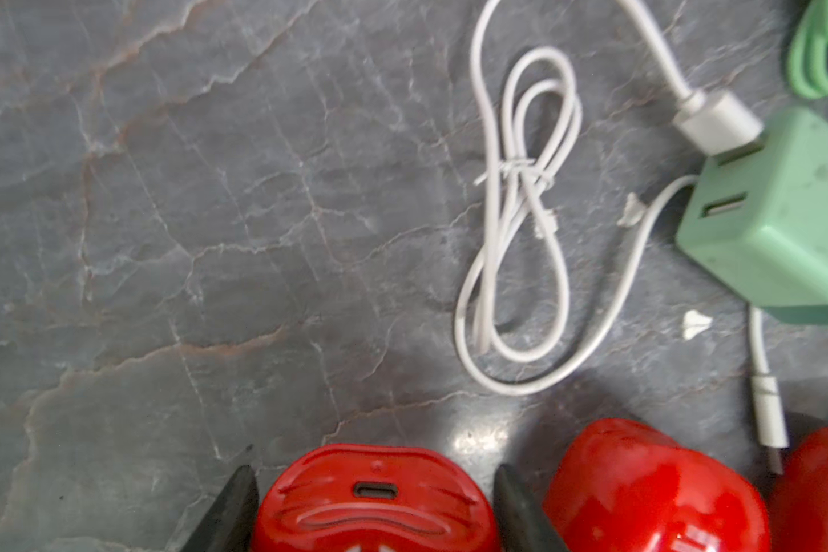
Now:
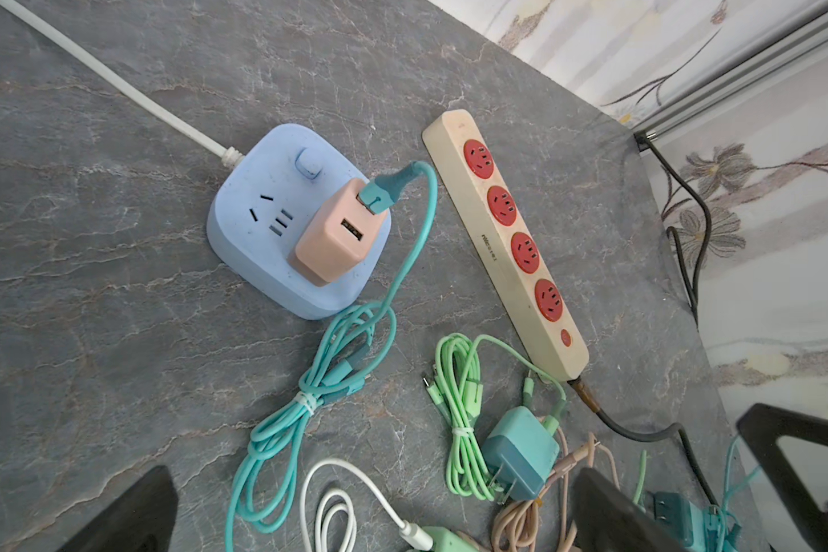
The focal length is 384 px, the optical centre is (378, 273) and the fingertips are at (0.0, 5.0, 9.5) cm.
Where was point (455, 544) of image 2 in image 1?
[825, 133]
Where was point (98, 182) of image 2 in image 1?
out of view
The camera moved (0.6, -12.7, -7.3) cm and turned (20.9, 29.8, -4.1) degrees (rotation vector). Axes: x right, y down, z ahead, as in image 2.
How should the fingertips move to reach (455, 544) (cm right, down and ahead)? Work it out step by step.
Same point in image 1: (825, 133)
Lens distortion: small, but non-square pixels can throw off triangulation
Estimated depth ≈ 21.9 cm
Right of the camera ≈ 4.4 cm
Down from the camera ≈ 14.5 cm
Offset = (right, down, depth) - fingertips = (4.4, 14.5, 21.9) - (0.0, 5.0, 9.5) = (4.4, 9.5, 12.4) cm
Between the fingers? no
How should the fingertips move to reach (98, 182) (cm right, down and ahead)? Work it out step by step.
Same point in image 1: out of view, so can't triangulate
Estimated depth ≈ 19.7 cm
Right of the camera ≈ -14.4 cm
Down from the camera ≈ -4.4 cm
Offset = (right, down, depth) - fingertips = (-14.4, -4.4, 19.7) - (0.0, 5.0, 9.5) = (-14.4, -9.4, 10.2) cm
Between the fingers? no
